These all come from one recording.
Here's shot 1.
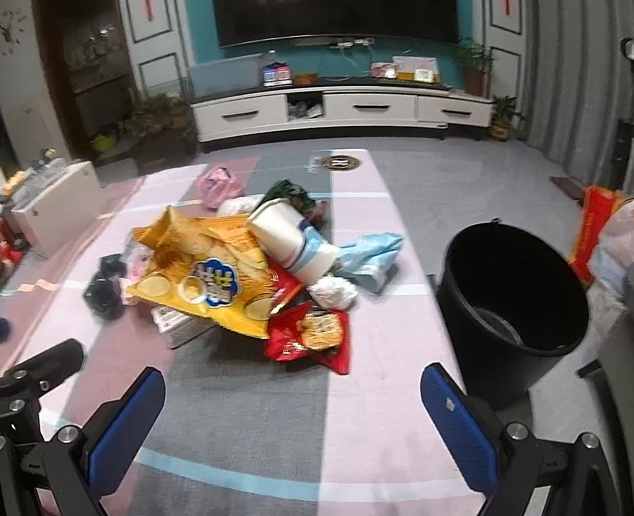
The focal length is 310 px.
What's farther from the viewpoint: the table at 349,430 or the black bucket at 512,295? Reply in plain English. Comparing the black bucket at 512,295 and the table at 349,430, the more distant object is the black bucket.
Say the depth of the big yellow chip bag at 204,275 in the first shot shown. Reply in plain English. The estimated depth of the big yellow chip bag at 204,275 in the first shot shown from the camera is 22.9 cm.
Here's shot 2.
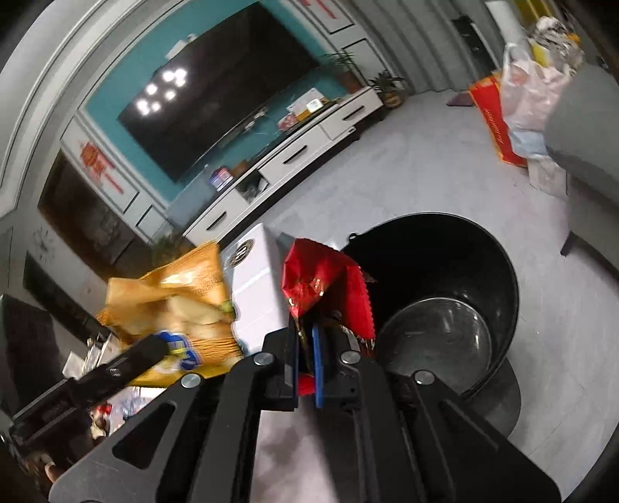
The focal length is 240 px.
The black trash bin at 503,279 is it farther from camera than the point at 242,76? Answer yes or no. No
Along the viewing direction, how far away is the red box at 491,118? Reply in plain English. The distance from the camera to the red box at 491,118 is 59.4 cm.
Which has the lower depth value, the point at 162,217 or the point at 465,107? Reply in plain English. Comparing how far the point at 162,217 and the point at 465,107 are from the camera, the nearer is the point at 465,107.
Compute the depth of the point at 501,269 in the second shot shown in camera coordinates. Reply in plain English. The distance from the camera to the point at 501,269 in the second shot shown is 16.3 cm.
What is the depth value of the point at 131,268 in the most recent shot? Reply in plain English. The point at 131,268 in the most recent shot has a depth from the camera of 272.0 cm.
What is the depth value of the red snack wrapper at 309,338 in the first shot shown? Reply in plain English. Measured from the camera, the red snack wrapper at 309,338 in the first shot shown is 26.1 cm away.
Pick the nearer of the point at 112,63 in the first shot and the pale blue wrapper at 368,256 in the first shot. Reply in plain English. From the camera's viewpoint, the closer of the point at 112,63 in the first shot and the pale blue wrapper at 368,256 in the first shot is the pale blue wrapper at 368,256 in the first shot.
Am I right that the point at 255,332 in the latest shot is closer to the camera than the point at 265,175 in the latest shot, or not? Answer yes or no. Yes
